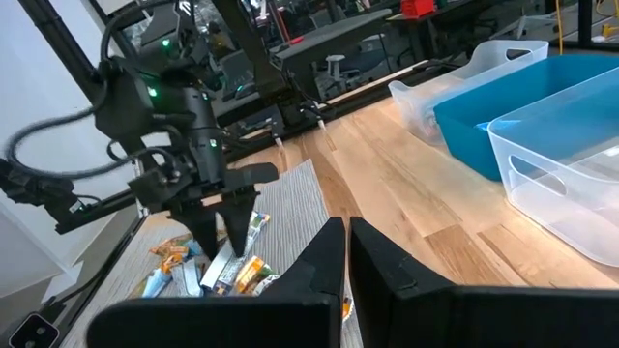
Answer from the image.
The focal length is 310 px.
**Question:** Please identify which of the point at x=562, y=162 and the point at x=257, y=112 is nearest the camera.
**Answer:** the point at x=562, y=162

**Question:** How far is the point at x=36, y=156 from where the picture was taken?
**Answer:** 222.3 centimetres

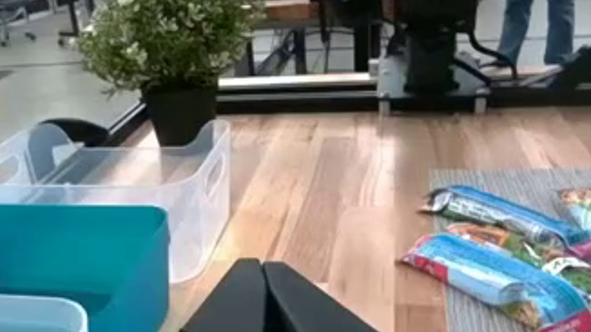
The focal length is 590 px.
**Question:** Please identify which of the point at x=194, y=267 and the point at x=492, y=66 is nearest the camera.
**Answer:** the point at x=194, y=267

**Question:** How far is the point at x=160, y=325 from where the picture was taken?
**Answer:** 37.3 centimetres

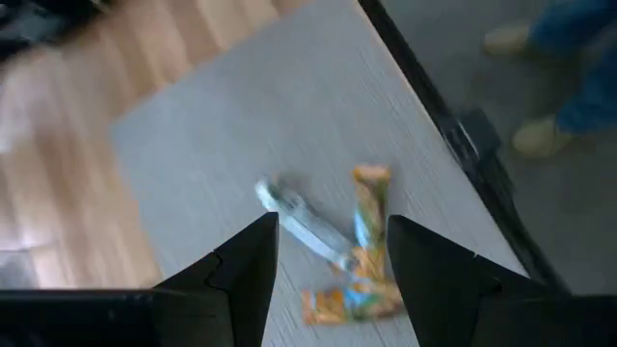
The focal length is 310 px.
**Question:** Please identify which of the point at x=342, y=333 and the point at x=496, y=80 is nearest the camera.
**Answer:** the point at x=342, y=333

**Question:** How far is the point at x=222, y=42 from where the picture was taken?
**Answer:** 42.3 centimetres

